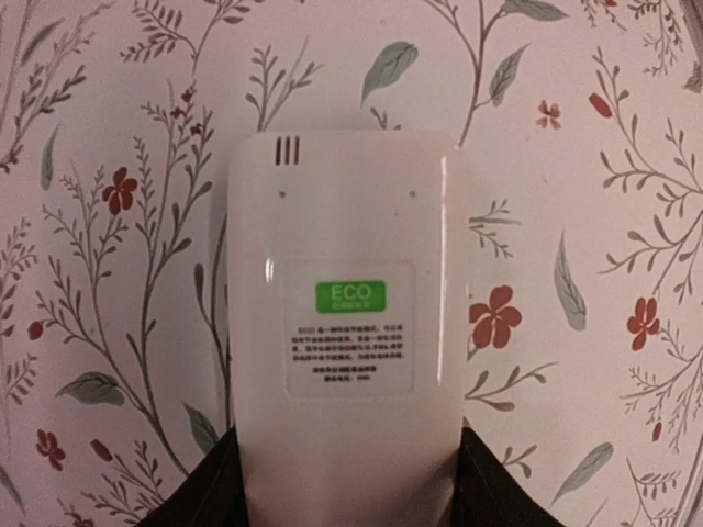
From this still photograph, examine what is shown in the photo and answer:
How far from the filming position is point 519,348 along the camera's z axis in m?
0.104

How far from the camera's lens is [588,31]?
108 mm

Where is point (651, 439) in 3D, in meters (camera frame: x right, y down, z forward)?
(0.121, 0.072, 0.103)

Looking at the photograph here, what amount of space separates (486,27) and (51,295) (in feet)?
0.583

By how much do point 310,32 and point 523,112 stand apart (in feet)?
0.242

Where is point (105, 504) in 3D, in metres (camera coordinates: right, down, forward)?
(-0.092, 0.093, 0.100)

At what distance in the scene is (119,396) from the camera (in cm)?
10.2

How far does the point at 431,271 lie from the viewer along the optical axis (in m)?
0.082

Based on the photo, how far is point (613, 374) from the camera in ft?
0.340

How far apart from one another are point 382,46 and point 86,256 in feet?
0.387

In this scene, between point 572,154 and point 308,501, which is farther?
point 572,154

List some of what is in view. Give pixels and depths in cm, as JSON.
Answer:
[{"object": "remote control", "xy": [346, 329], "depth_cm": 8.2}]

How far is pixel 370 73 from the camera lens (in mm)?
106

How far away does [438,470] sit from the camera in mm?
81

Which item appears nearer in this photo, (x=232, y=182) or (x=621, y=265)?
(x=232, y=182)

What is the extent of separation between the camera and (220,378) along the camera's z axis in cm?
10.2

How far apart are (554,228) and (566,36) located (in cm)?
7.6

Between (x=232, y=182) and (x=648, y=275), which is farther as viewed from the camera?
(x=648, y=275)
